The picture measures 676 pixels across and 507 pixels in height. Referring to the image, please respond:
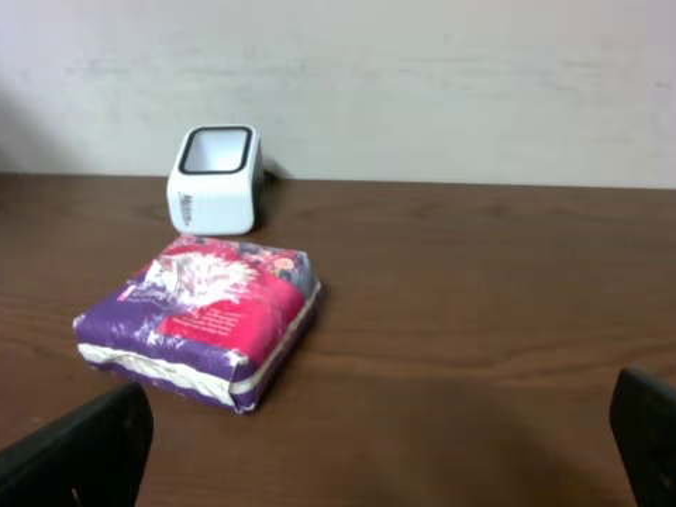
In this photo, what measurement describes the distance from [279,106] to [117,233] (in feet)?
0.783

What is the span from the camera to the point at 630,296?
1.239ft

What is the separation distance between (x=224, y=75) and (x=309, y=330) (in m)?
0.358

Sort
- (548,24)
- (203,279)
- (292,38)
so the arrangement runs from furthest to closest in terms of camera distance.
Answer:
(292,38), (548,24), (203,279)

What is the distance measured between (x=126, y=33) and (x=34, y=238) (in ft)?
0.851

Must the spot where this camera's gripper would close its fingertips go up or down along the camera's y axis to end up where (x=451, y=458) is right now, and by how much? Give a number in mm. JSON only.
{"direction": "down", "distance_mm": 86}

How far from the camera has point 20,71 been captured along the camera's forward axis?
600mm

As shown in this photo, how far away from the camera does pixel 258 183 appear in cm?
51.7

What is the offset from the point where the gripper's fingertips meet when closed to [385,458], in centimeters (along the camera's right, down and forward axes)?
(2.1, 8.6, 17.1)

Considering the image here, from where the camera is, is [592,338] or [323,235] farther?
[323,235]

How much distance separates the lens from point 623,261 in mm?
421

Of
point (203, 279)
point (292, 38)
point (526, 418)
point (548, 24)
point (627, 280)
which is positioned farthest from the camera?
point (292, 38)

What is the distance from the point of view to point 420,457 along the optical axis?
26.5 centimetres

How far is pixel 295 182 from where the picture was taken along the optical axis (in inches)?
24.34

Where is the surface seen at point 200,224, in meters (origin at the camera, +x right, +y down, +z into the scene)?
(-0.142, -0.030, 0.489)

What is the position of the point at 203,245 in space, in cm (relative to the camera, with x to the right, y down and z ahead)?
(-10.0, -0.6, 35.1)

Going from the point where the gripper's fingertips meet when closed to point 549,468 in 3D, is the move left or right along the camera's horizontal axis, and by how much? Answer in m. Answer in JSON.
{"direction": "right", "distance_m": 0.115}

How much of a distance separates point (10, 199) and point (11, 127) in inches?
4.29

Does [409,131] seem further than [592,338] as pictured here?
Yes

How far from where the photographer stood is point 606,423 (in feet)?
0.899

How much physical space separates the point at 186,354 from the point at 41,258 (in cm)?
29.7

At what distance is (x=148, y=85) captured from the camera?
58.3cm

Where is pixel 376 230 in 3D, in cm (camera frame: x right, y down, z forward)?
(4.3, -2.5, 49.5)

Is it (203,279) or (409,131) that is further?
(409,131)

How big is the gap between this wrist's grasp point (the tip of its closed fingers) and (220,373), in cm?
19.9

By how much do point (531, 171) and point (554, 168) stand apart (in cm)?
2.8

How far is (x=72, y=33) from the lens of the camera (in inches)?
22.23
